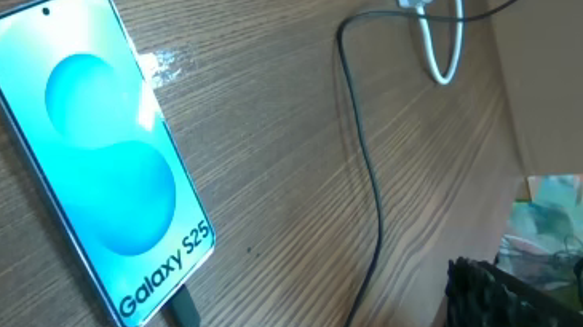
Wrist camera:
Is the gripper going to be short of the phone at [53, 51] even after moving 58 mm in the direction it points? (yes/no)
Yes.
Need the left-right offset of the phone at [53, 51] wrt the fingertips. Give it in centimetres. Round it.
Left 7 cm.
